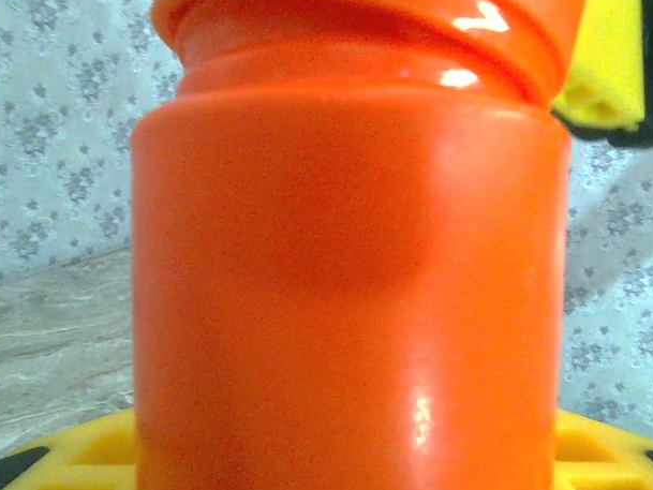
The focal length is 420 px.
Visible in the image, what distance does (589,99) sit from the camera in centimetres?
13.3

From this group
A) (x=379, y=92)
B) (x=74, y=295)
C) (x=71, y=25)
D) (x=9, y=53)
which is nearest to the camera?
(x=379, y=92)

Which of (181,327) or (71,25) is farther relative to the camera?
(71,25)

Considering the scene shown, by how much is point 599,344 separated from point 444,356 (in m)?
0.659

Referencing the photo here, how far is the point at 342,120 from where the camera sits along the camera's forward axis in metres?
0.042

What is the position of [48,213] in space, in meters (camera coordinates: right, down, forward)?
(-0.335, -0.037, 0.512)

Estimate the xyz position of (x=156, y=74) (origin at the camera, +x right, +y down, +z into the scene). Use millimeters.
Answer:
(-225, -225, 560)

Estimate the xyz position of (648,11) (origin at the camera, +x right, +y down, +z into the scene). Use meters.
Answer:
(0.105, -0.077, 0.135)

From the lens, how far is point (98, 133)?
0.523m

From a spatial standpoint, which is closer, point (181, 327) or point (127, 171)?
point (181, 327)

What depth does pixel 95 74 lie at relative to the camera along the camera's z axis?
1.596 feet

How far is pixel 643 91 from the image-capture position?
0.134 m

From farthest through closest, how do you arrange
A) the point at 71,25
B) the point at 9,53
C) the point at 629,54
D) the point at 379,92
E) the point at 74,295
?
the point at 74,295
the point at 71,25
the point at 9,53
the point at 629,54
the point at 379,92

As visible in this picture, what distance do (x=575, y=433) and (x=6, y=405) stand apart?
430mm

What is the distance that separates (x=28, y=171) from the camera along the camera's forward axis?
1.533ft

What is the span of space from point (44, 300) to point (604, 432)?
543mm

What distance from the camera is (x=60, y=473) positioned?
57mm

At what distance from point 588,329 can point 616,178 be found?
0.214 m

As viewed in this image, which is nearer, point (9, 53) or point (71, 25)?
point (9, 53)

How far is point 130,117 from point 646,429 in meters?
0.827

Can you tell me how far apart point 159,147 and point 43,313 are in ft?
1.652

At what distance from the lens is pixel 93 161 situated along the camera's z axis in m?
0.536

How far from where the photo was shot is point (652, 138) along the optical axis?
143 mm
